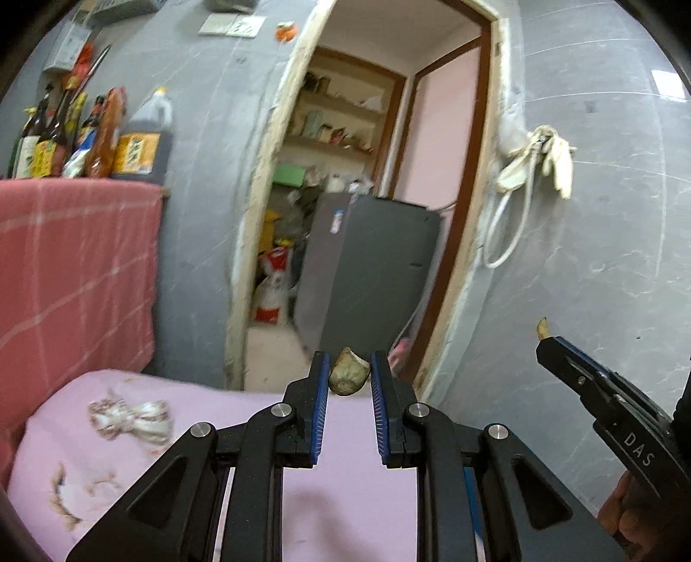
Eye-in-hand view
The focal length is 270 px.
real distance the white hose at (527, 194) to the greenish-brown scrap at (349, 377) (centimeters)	86.1
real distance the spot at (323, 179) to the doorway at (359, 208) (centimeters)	86.1
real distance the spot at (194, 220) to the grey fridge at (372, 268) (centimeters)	78.2
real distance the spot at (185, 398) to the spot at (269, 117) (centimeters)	63.0
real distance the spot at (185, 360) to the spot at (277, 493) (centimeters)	77.3
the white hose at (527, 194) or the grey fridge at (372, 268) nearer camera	white hose
